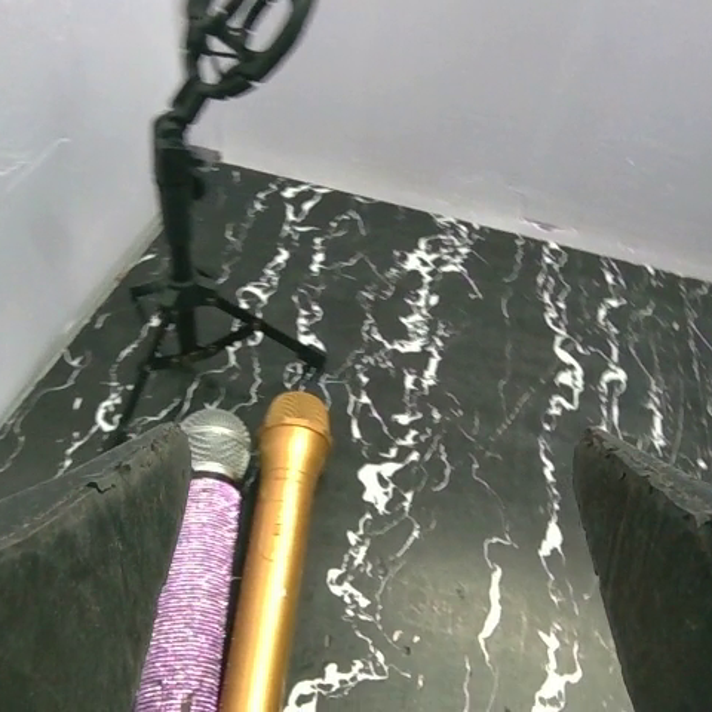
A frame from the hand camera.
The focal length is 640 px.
Is the gripper's right side, from the camera's view, the side facing the purple glitter microphone at pixel (198, 579)? Answer: no
Scanning sideways across the image, starting from which edge, right or left, would the thin black mic mount at pixel (181, 192) turn up later? Answer: right
To get the purple glitter microphone at pixel (198, 579) centred in the shot as soon as possible, should the camera turn left or right? Answer: left
Viewed in portrait after a clockwise quarter-turn, does the thin black mic mount at pixel (181, 192) lie toward the top or bottom? Answer: top
